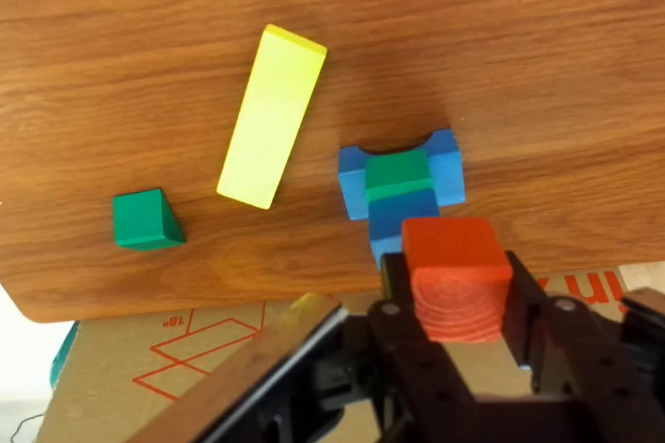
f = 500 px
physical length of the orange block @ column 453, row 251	4 cm
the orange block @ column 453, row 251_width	3 cm
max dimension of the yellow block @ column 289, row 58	9 cm
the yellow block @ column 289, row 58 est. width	3 cm
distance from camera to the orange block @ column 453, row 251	16 cm
